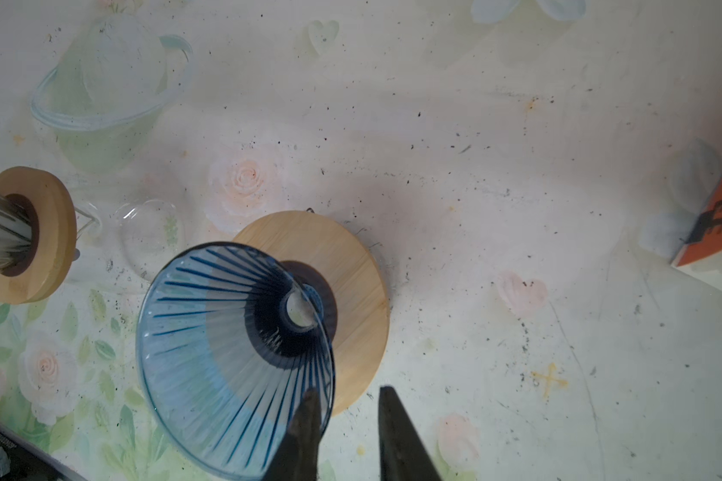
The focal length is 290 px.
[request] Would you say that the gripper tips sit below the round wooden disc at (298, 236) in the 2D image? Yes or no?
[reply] Yes.
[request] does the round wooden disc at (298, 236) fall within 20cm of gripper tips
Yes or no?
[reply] Yes.
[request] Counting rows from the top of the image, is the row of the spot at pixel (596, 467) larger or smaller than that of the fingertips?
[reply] Larger.
